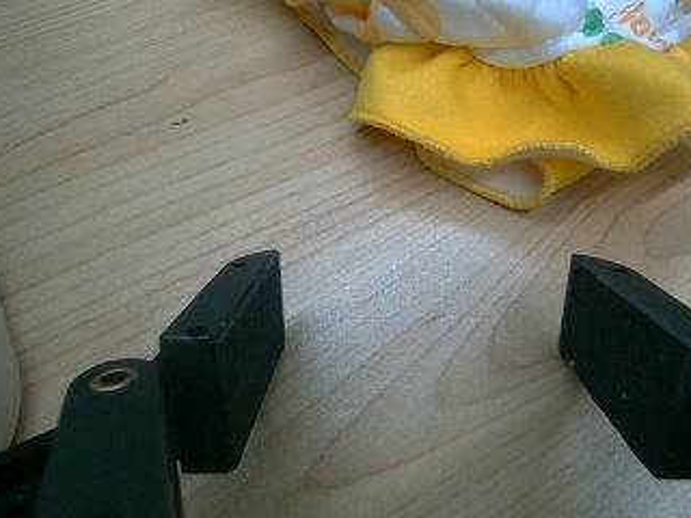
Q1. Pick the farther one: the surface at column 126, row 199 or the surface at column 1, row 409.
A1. The surface at column 126, row 199

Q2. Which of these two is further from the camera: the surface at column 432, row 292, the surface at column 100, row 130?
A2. The surface at column 100, row 130

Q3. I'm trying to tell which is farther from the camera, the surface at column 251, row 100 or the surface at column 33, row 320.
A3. The surface at column 251, row 100

